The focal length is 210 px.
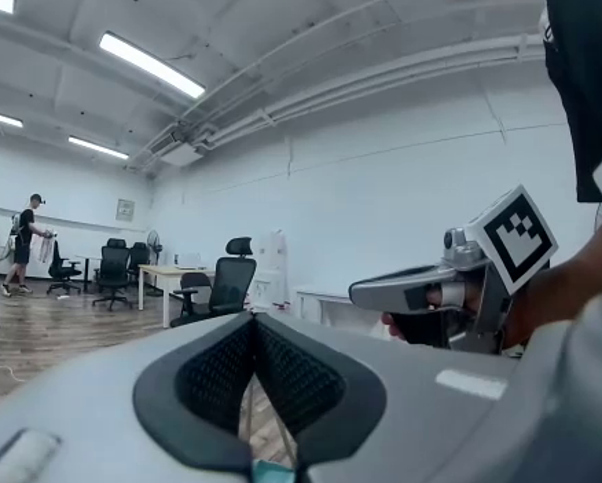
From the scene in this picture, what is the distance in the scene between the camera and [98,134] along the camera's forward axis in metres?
2.31

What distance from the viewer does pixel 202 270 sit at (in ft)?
9.50

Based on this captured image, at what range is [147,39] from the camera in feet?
4.29

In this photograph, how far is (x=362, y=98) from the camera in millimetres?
2223

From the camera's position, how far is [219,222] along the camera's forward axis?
3.13 m

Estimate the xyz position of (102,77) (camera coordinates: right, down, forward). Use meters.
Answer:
(-2.395, -2.069, 1.348)

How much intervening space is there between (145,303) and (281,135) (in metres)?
3.59

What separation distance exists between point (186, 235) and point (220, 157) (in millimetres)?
1630

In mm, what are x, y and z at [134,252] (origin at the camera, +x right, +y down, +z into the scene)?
(-3878, 367, 3902)

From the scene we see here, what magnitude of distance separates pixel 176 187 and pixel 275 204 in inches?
104.96

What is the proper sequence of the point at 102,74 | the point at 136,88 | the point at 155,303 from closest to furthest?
1. the point at 102,74
2. the point at 136,88
3. the point at 155,303

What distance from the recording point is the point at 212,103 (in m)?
2.65

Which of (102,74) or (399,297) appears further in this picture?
(102,74)

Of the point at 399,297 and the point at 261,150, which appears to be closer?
the point at 399,297

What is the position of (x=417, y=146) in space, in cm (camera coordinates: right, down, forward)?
(123.3, -92.4, 196.5)

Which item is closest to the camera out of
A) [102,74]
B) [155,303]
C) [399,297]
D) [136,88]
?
[399,297]

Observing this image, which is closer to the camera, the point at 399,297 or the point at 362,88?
the point at 399,297

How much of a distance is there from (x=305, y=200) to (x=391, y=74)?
1619mm

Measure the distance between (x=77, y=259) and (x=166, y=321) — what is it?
10.214 feet

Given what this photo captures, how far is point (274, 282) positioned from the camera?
2342 mm

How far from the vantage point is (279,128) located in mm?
2733

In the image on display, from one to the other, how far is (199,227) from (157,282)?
1.84 meters

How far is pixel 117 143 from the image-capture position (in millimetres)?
2765
